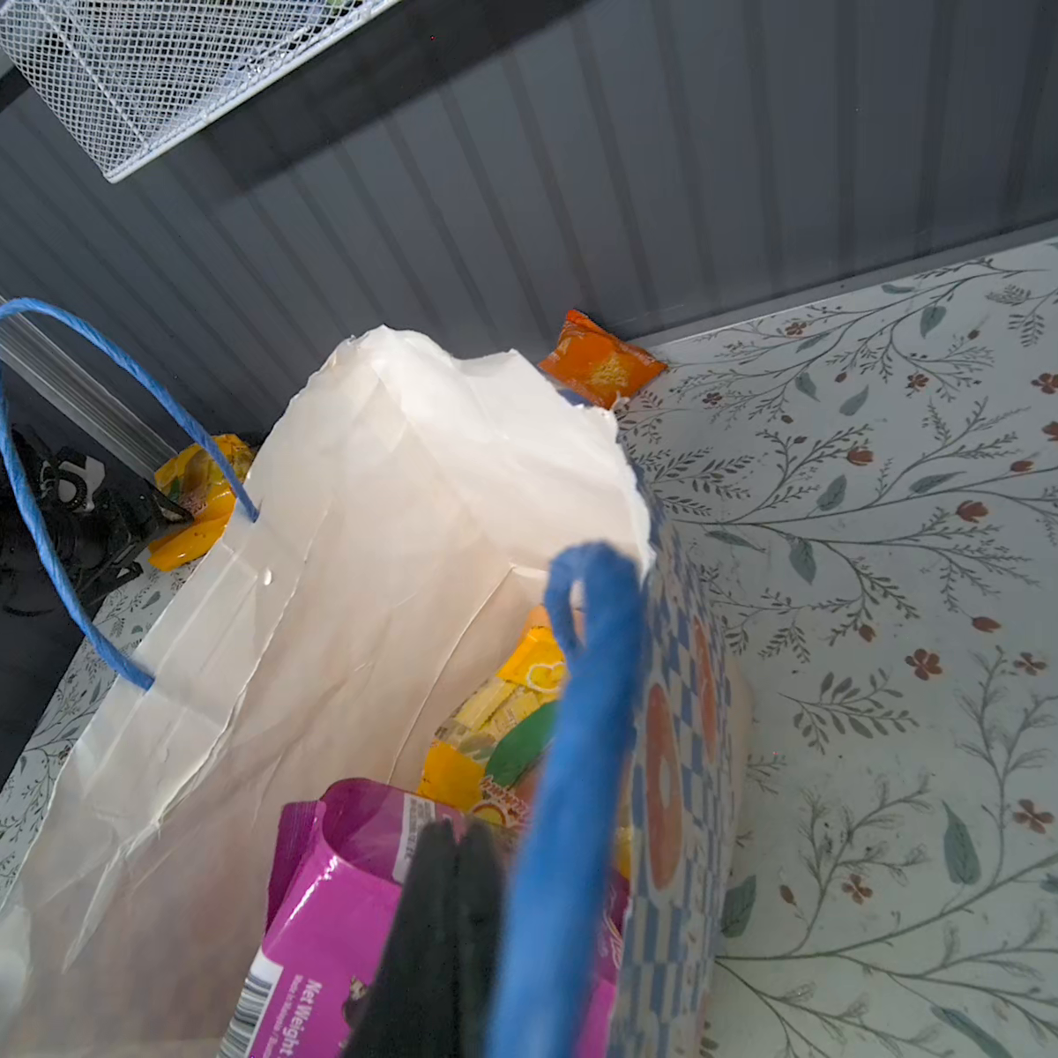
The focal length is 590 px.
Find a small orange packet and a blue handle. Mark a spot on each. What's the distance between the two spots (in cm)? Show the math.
Small orange packet: pixel (591, 361), depth ~ 57.1 cm
Blue handle: pixel (555, 897), depth ~ 7.4 cm
Difference across the image ~ 21.7 cm
Depth difference = 57.1 - 7.4 = 49.7 cm
Distance = sqrt(difference across the image**2 + depth difference**2) = sqrt(21.7**2 + 49.7**2) = 54.2 cm
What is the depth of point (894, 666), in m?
0.348
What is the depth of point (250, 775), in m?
0.275
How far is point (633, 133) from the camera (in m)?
0.493
